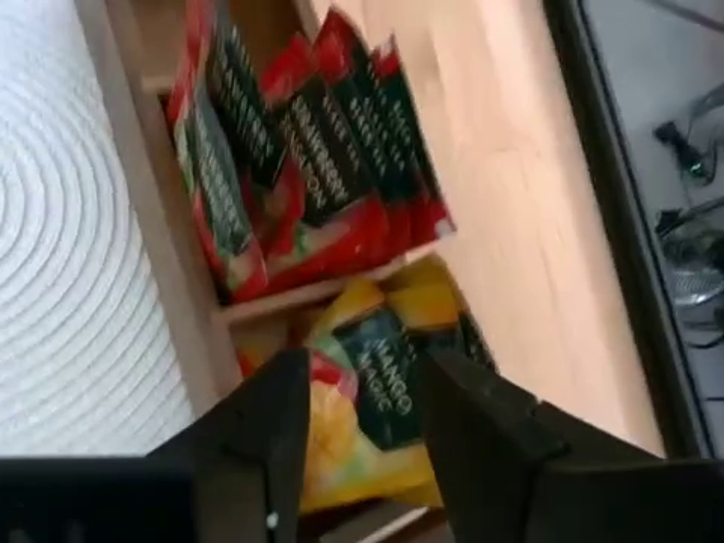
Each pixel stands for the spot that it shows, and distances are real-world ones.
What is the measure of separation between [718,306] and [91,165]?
1937mm

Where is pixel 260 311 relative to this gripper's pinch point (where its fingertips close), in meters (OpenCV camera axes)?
(-0.033, -0.006, 0.045)

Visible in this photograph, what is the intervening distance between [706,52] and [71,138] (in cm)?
314.8

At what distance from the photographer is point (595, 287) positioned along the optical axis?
1.017ft

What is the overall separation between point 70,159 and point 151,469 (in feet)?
0.595

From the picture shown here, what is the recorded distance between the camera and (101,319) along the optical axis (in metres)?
0.167

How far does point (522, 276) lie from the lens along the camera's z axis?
28.2cm

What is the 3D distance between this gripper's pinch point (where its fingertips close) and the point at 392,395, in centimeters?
4.8

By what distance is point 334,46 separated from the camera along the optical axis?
0.144 metres

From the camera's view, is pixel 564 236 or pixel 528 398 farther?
pixel 564 236

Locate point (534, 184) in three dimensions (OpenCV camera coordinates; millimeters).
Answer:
(105, -53, 309)

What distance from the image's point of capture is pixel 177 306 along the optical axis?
17.0cm

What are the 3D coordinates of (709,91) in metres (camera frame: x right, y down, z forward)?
(1.626, -0.848, 2.428)

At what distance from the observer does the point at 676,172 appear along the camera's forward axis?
2.098 meters

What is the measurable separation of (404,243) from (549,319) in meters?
0.165

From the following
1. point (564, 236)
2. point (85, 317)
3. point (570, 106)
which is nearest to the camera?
point (85, 317)

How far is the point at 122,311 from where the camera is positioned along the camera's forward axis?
0.563ft

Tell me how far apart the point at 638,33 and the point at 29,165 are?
8.864ft

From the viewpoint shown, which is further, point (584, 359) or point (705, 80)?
point (705, 80)

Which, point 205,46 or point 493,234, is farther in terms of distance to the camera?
point 493,234

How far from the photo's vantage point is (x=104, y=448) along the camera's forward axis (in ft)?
0.516

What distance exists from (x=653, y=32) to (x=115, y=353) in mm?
2836

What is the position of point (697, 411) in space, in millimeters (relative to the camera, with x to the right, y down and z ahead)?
(198, 83, 305)

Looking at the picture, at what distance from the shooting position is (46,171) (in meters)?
0.170

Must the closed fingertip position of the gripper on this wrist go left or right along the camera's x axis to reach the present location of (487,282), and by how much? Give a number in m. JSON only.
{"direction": "right", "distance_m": 0.066}

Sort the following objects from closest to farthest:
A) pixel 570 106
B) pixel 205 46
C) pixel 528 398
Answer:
pixel 528 398 → pixel 205 46 → pixel 570 106

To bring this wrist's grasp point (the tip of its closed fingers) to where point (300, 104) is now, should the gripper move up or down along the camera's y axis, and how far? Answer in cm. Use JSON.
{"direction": "up", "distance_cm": 7.0}
